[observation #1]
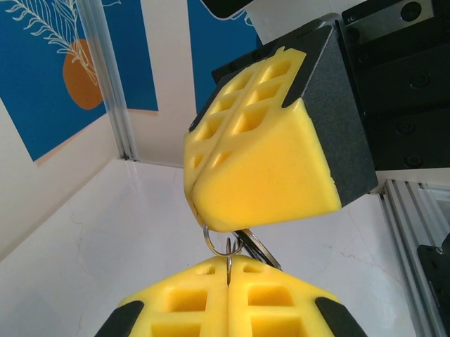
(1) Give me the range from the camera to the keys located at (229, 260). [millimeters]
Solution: Roughly 85 mm
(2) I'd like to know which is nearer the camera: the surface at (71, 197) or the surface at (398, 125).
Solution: The surface at (398, 125)
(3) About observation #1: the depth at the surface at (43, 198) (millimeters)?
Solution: Roughly 590 mm
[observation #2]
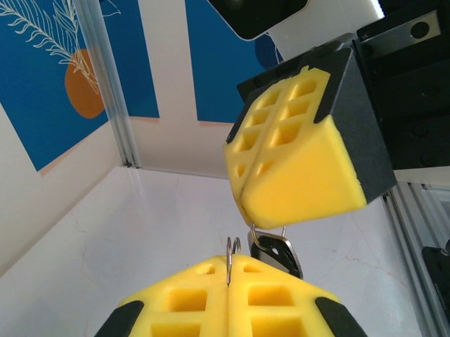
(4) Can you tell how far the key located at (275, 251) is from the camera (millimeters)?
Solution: Roughly 102 mm
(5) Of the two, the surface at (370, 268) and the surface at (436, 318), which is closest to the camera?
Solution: The surface at (436, 318)
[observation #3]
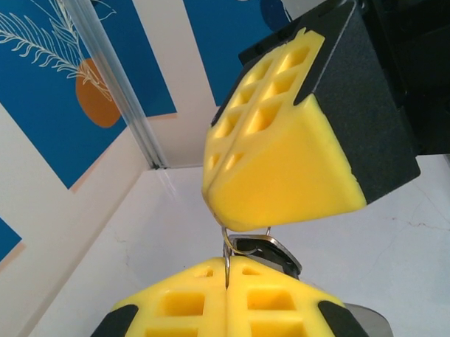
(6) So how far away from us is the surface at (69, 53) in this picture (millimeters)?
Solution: Roughly 615 mm
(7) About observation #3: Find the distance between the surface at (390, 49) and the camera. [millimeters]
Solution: Roughly 97 mm
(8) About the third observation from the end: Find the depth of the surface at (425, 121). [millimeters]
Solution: Roughly 100 mm
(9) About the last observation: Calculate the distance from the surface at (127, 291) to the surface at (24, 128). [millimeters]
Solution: Roughly 343 mm
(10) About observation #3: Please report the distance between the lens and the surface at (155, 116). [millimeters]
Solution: Roughly 786 mm
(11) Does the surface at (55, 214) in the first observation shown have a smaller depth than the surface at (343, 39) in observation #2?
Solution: No
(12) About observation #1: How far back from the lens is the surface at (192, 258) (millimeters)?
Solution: Roughly 509 mm
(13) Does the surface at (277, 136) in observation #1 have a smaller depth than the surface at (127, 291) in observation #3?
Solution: Yes
